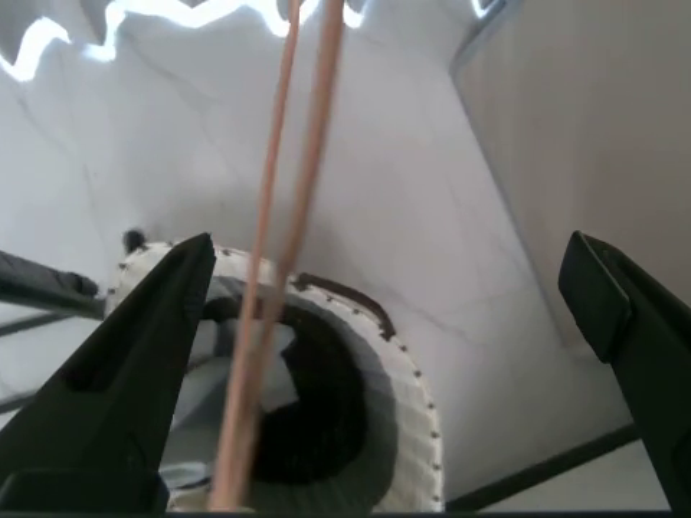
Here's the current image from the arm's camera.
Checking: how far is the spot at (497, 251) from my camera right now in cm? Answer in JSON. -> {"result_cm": 117.4}
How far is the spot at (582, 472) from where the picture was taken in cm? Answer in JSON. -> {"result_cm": 99.5}
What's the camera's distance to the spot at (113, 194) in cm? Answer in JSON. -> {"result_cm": 99.8}
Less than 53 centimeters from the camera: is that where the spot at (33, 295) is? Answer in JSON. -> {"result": true}
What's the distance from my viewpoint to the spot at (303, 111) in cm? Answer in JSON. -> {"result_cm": 112.3}
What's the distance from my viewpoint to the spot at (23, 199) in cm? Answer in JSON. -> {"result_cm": 96.0}
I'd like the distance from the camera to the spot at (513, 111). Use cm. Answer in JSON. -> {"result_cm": 110.6}
